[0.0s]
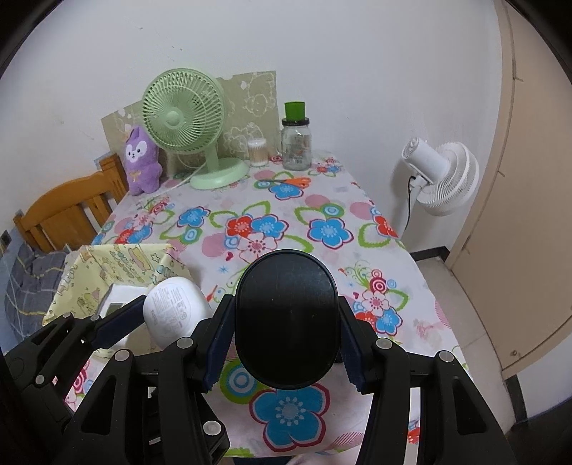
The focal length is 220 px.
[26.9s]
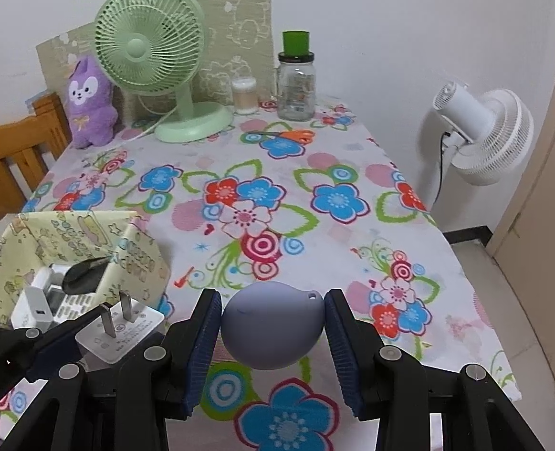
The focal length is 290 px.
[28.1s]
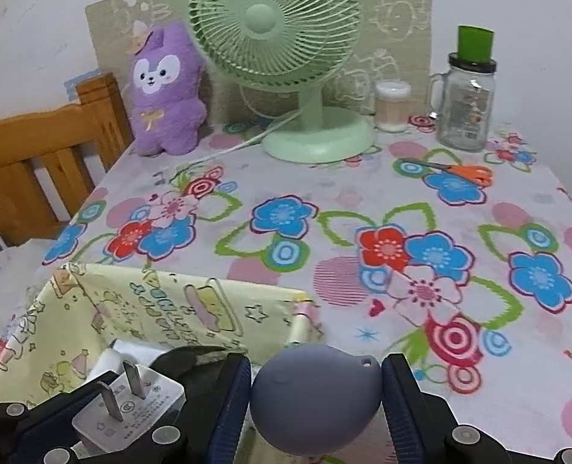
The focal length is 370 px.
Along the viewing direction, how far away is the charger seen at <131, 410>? 110 millimetres
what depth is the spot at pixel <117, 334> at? 290 millimetres
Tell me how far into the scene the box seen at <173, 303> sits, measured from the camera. 240 millimetres
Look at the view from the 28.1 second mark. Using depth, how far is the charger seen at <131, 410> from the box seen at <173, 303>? 132 millimetres
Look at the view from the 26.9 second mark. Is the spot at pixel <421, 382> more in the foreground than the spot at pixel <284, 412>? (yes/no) yes
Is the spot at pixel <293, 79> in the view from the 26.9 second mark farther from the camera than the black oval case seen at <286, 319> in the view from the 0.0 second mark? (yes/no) yes
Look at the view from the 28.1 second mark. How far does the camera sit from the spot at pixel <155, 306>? 244 millimetres
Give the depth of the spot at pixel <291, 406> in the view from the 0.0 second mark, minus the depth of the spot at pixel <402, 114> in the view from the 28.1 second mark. -367 millimetres
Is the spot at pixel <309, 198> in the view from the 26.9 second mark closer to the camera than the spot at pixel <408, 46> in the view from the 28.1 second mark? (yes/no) yes
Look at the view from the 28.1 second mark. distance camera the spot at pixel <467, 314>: 290 millimetres
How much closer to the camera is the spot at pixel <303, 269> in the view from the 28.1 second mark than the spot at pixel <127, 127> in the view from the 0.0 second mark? 153 millimetres
